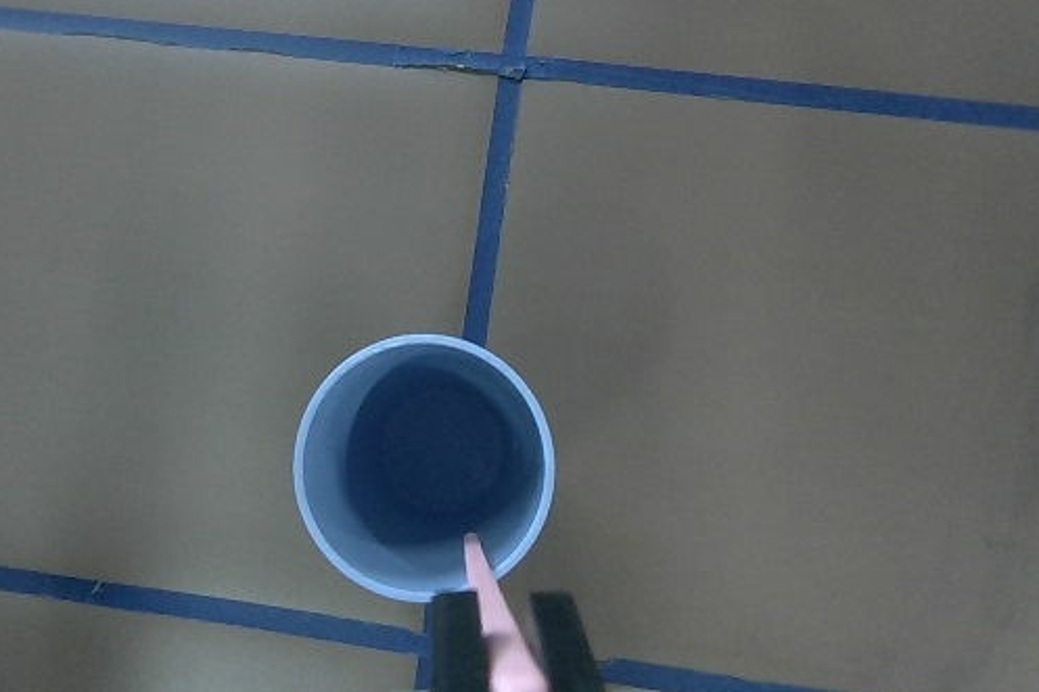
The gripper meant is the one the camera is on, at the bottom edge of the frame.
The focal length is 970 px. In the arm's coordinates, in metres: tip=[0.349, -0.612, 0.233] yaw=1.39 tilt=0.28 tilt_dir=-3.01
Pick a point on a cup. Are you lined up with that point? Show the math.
Cup: pixel (423, 437)
Going straight down, the gripper lands at: (512, 575)
Error right in the image ≈ -0.036 m
Error up in the image ≈ 0.043 m
Image right, in the arm's axes = (cos(yaw), sin(yaw)) = (cos(1.39), sin(1.39)) = (0.180, 0.984)
Image up, in the arm's axes = (-sin(yaw), cos(yaw)) = (-0.984, 0.180)
Move = error right · image right + error up · image up = -0.036 · (0.180, 0.984) + 0.043 · (-0.984, 0.180) = (-0.049, -0.028) m
New position = tip + move = (0.349, -0.612) + (-0.049, -0.028) = (0.300, -0.640) m
Length of the move = √((-0.049)² + (-0.028)²) = 0.056 m
Lined up (within 0.02 m)? 0.056 ≥ 0.02, so no
